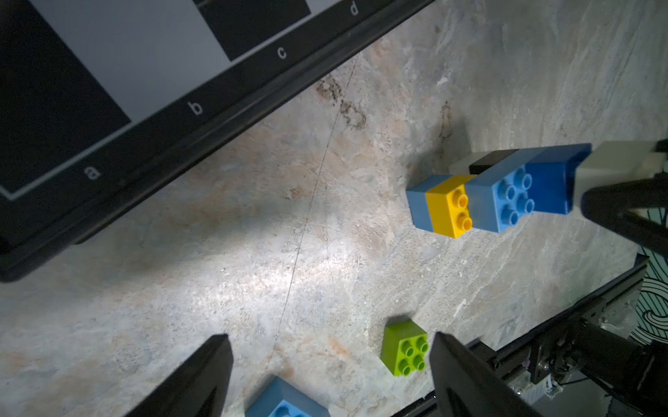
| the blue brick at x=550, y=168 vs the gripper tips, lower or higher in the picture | higher |
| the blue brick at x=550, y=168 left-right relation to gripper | right |
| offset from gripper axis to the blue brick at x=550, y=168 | right: 13.8 centimeters / up: 4.5 centimeters |
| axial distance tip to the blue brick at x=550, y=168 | 7.9 centimeters |
